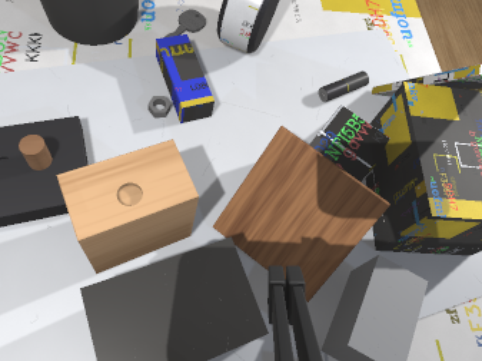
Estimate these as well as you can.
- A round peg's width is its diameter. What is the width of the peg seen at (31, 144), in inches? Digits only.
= 0.6
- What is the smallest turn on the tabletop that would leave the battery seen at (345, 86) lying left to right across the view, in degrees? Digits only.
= 30
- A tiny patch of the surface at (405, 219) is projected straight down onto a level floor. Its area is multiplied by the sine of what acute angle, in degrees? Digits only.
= 0
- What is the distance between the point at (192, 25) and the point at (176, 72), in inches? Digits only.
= 3.1
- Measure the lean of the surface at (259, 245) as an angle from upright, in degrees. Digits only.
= 43
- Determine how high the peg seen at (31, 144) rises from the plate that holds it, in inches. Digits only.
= 0.9
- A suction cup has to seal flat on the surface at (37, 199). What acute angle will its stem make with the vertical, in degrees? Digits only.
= 0
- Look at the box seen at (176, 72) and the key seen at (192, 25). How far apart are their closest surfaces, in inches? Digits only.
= 0.5
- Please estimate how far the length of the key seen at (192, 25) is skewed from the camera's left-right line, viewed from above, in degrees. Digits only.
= 51
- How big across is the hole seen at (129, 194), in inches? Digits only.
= 0.6
